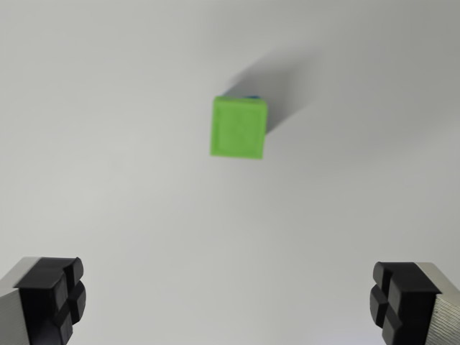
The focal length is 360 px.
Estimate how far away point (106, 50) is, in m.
0.436
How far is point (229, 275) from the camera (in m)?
0.524
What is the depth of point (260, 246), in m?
0.510
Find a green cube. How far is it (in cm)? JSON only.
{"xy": [238, 118], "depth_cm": 35.7}
